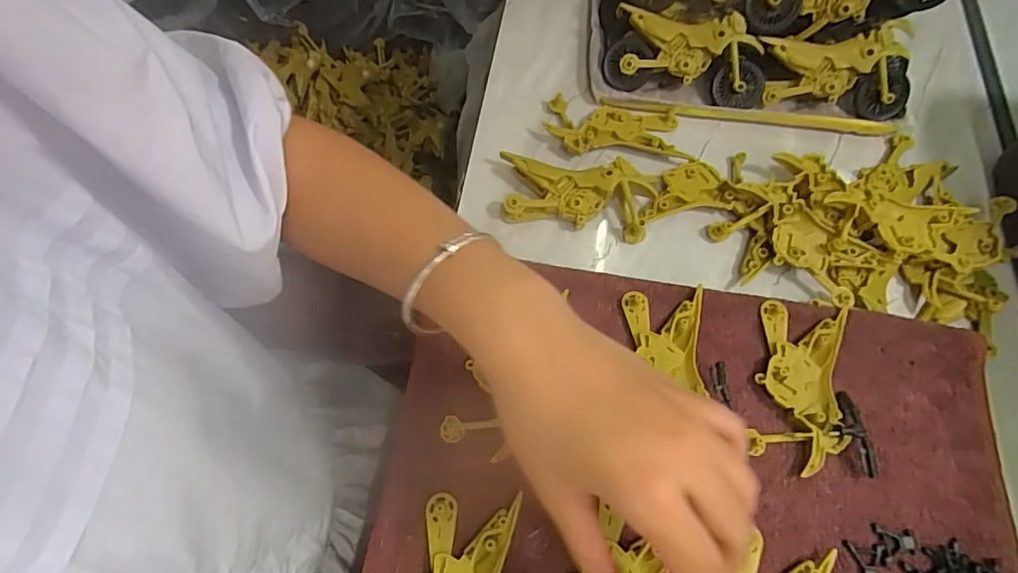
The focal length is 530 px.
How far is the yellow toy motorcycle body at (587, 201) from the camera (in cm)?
35.8
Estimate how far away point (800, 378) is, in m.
0.31
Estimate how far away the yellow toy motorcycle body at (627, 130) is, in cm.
38.8
